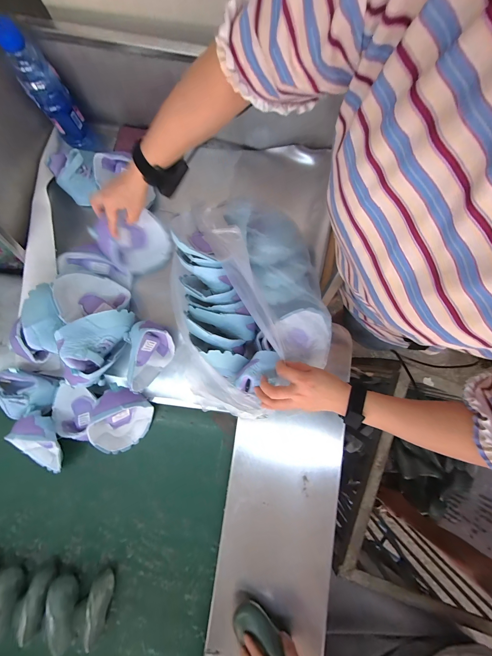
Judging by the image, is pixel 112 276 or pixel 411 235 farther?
pixel 112 276

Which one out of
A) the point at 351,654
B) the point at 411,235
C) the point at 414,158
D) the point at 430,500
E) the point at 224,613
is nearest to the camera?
the point at 414,158

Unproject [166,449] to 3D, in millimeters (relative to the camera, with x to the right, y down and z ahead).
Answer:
(-188, 288, 562)

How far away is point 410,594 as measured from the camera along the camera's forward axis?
1.787 ft

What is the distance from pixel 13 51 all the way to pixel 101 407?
66.2 cm

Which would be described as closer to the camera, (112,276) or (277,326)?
(277,326)

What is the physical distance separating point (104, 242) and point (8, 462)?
1.841ft

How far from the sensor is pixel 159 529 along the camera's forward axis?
1.775 feet

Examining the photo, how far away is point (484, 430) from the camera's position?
0.900ft

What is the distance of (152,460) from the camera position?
1.826ft

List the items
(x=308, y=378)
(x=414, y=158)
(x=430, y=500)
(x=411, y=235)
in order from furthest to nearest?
(x=430, y=500) > (x=308, y=378) > (x=411, y=235) > (x=414, y=158)

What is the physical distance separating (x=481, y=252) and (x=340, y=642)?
0.938 meters

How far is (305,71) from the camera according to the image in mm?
234

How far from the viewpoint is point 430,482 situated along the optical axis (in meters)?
1.027

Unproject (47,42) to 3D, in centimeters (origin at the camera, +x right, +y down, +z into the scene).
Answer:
(-36.9, -53.1, 44.2)

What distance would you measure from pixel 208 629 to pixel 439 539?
76.9 centimetres

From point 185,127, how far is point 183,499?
70.7cm

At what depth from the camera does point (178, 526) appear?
538mm

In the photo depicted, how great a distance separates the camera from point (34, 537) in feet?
1.755

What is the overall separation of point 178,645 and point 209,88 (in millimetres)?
1008

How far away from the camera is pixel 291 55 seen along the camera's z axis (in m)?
0.227

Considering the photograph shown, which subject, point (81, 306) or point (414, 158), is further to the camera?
point (81, 306)

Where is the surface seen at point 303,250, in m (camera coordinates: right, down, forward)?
(0.115, -0.155, 0.475)
